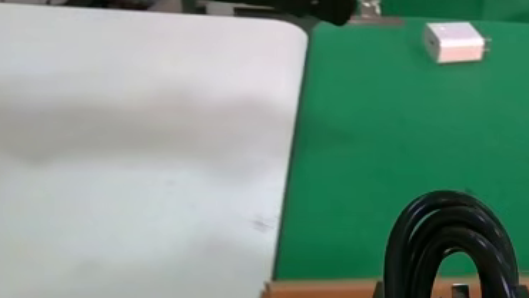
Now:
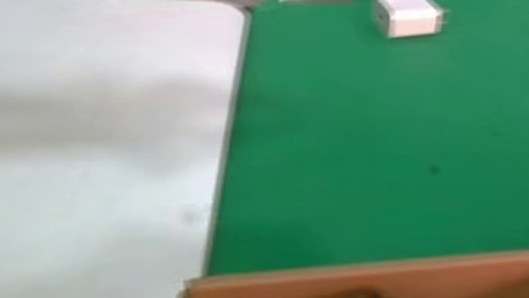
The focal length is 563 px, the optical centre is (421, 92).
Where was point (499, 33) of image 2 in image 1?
out of view
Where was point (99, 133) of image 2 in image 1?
[183, 144]
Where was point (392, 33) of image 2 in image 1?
[441, 59]
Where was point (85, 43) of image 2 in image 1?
[168, 59]
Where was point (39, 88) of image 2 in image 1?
[132, 100]
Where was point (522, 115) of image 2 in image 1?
out of view
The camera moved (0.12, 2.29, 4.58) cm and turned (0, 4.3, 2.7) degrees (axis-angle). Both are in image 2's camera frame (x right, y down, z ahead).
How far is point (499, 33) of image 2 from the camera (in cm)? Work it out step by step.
In image 1: out of view, so can't triangulate
Depth by eye ≈ 59.1 cm
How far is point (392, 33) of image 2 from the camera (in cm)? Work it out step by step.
In image 1: (441, 59)
Lens distortion: small
Corrected for the turn = (441, 59) rotated by (0, -4.3, -2.7) degrees = (397, 59)
Parallax in y = 59 − 33 = 26 px
Pixels from centre = 59 − 92 = -33 px
Depth = (focal length × move down − pixels from centre × move ahead) ÷ parallax = (563 × 2.29 − (-33) × 4.58) ÷ 26 = (1289.27 − (-151.14)) ÷ 26 = 1440.41 ÷ 26 = 55.4 cm
